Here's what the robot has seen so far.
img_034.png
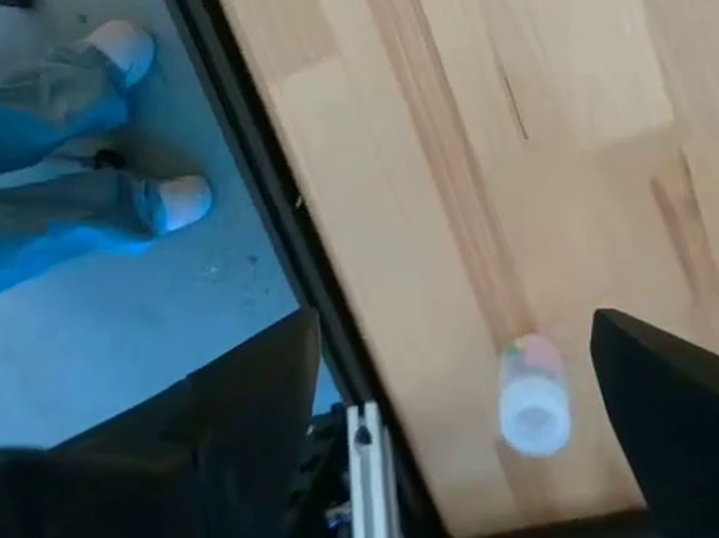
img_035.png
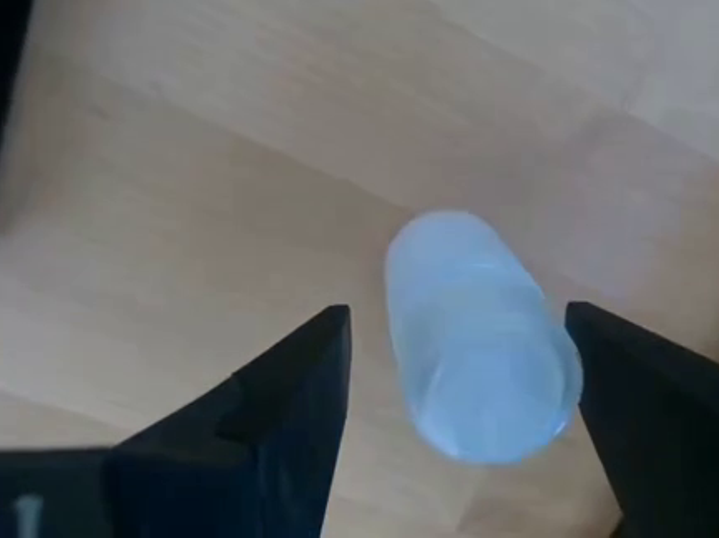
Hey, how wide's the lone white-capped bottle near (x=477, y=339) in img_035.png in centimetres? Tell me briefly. 3.1 centimeters wide.
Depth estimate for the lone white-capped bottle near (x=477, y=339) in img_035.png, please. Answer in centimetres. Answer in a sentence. Its depth is about 9.2 centimeters.
